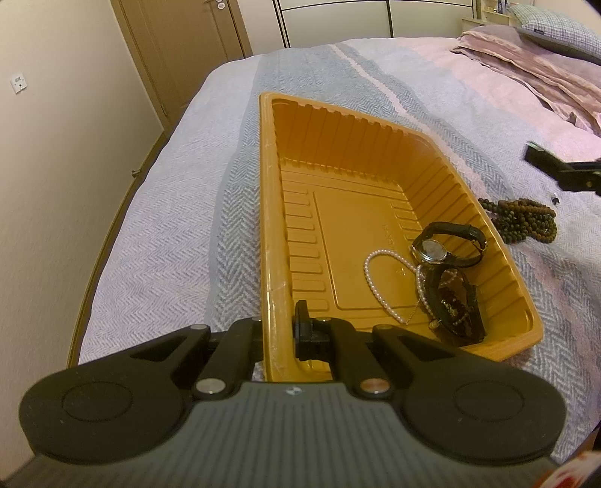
I'd like the distance from the camera to the orange plastic tray at (271, 210). Measure in inches. Leave out the unit.
Answer: 6.3
Does the surface at (242, 110) appear closer to the camera than the bed at (157, 240) in this picture? True or false?
Answer: False
Which has the larger depth value, the surface at (133, 135) or the surface at (283, 238)?
Answer: surface at (133, 135)
Please identify which of the surface at (277, 264) and the surface at (109, 74) is nearest the camera.
Answer: surface at (277, 264)
